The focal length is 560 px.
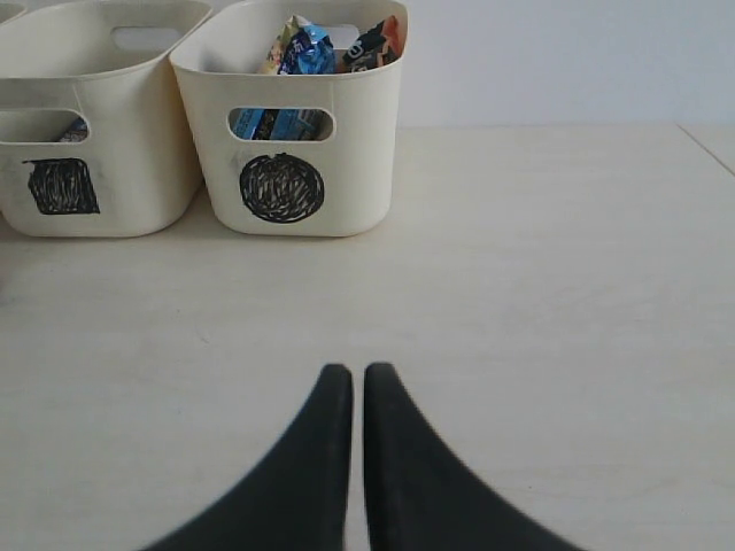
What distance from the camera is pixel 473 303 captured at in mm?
409

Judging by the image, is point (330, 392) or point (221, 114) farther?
point (221, 114)

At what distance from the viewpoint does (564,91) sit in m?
0.647

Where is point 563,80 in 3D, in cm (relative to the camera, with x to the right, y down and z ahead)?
(22.2, -19.2, 63.9)

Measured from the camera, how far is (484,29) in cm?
60.8

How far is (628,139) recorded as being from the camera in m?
0.637

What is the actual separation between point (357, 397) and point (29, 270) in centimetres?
43.5

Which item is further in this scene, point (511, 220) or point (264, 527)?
point (511, 220)

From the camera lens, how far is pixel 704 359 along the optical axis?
0.362m

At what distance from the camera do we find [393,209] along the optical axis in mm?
519

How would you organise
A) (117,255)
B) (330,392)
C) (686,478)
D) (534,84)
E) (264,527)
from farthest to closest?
(534,84), (117,255), (686,478), (330,392), (264,527)

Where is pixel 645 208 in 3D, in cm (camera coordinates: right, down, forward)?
(25.3, -4.0, 51.5)

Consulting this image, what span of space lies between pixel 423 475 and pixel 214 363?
1.017ft

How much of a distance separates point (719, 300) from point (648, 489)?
184mm

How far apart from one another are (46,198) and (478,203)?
1.198 feet

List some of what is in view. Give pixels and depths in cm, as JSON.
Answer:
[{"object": "square-marked tub", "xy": [125, 172], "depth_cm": 44.1}]

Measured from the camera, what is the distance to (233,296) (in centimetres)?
41.9

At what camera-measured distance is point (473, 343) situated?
0.376 meters
